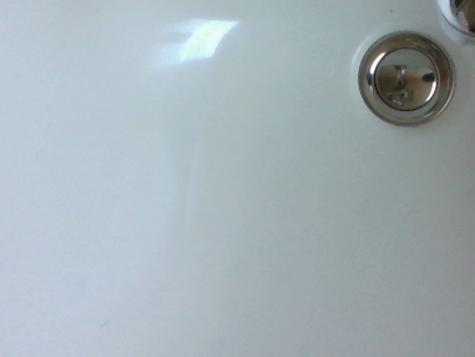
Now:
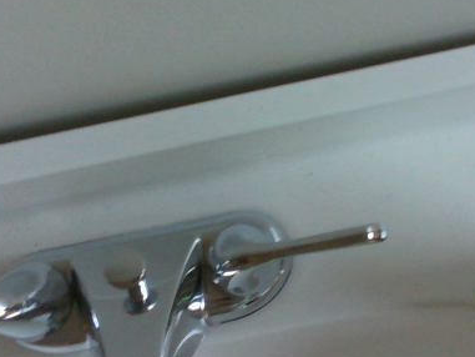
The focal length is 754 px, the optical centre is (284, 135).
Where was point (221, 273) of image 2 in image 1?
out of view
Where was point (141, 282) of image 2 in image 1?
out of view
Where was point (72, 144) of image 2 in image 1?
out of view
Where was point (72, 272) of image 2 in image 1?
out of view
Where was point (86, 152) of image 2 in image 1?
out of view
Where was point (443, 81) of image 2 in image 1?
out of view
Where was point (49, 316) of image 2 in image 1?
out of view
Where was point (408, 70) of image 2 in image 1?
out of view
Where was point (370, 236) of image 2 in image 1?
out of view
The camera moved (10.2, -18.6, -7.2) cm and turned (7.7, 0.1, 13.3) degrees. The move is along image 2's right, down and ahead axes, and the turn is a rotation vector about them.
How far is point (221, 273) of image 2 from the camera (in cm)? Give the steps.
Match in image 1: out of view, so can't triangulate
Depth by eye ≈ 34.3 cm
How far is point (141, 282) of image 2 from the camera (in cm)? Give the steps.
Match in image 1: out of view, so can't triangulate
Depth by eye ≈ 35.3 cm
